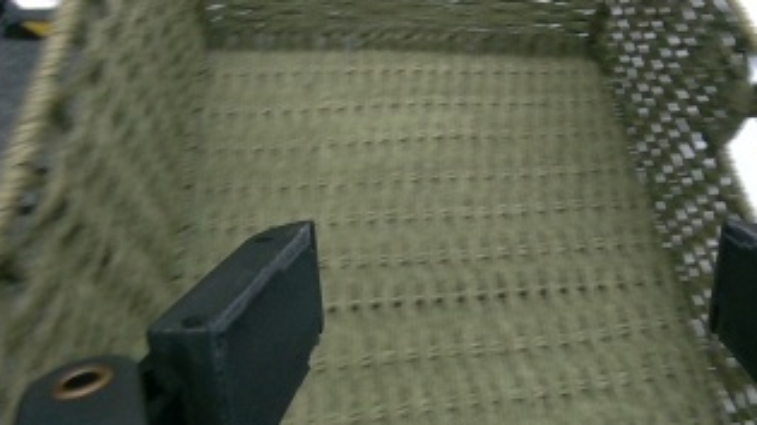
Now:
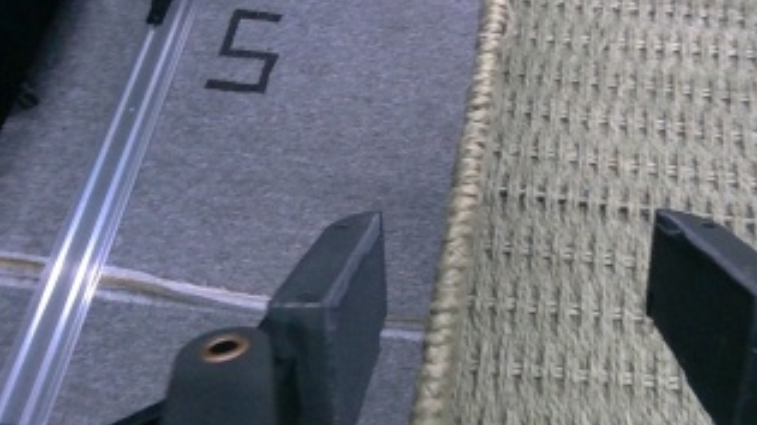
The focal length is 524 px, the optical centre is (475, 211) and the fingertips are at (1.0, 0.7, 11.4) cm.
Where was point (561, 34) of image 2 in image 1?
[268, 142]
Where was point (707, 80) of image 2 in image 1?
[416, 164]
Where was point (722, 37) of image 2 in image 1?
[428, 120]
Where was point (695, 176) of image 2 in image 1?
[406, 260]
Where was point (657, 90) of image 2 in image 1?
[367, 181]
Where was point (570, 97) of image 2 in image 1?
[278, 203]
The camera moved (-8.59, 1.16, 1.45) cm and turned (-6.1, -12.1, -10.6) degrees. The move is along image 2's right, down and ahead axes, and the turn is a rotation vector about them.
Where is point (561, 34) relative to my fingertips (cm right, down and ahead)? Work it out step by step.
Same point in image 1: (268, 142)
Lens distortion: small
Corrected for the turn = (268, 142) rotated by (6.1, 12.1, 10.6) degrees = (404, 64)
Shift in x = 404 - 561 = -157 px
Pixels from centre = 404 - 475 = -71 px
Depth = (focal length * move right - pixels from centre * move ahead) / shift = (524 * (-8.59) - (-71) * 1.45) / (-157) = (-4501.16 - (-102.95)) / (-157) = -4398.21 / (-157) = 28.0 cm
Right of the camera = (x - centre x) * depth / focal length = (561 - 475) * 28.0 / 524 = 4.6 cm
Down from the camera = (y - centre y) * depth / focal length = (34 - 211) * 28.0 / 524 = -9.5 cm
Offset = (right, down, depth) - fingertips = (4.6, -9.5, 28.0) - (1.0, 0.7, 11.4) = (3.6, -10.2, 16.6) cm
Between the fingers? no
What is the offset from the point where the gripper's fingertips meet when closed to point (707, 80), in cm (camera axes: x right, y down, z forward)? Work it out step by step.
Same point in image 1: (416, 164)
Lens distortion: small
Corrected for the turn = (416, 164) rotated by (6.1, 12.1, 10.6) degrees = (542, 107)
Shift in x = 542 - 707 = -165 px
Pixels from centre = 542 - 475 = 67 px
Depth = (focal length * move right - pixels from centre * move ahead) / shift = (524 * (-8.59) - 67 * 1.45) / (-165) = (-4501.16 - 97.15) / (-165) = -4598.31 / (-165) = 27.9 cm
Right of the camera = (x - centre x) * depth / focal length = (707 - 475) * 27.9 / 524 = 12.4 cm
Down from the camera = (y - centre y) * depth / focal length = (80 - 211) * 27.9 / 524 = -7.0 cm
Offset = (right, down, depth) - fingertips = (12.4, -7.0, 27.9) - (1.0, 0.7, 11.4) = (11.4, -7.7, 16.5) cm
Between the fingers? no
